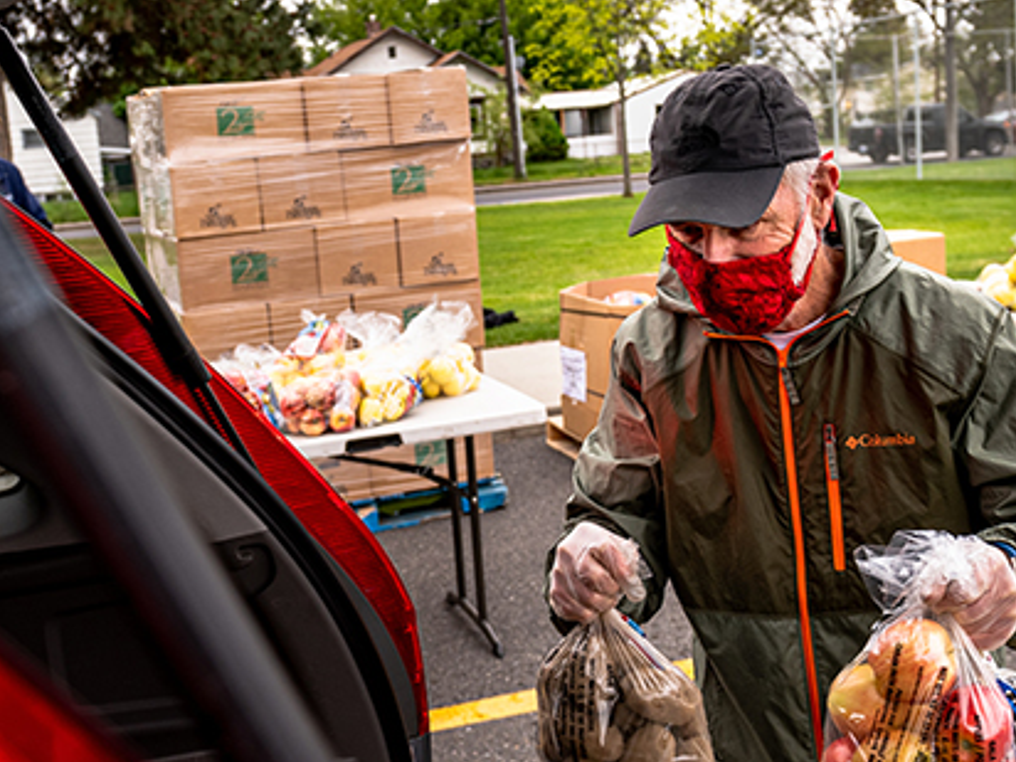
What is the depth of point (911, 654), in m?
1.547
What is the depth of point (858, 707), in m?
1.596
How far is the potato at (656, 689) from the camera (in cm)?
179.5
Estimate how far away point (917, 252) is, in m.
6.695
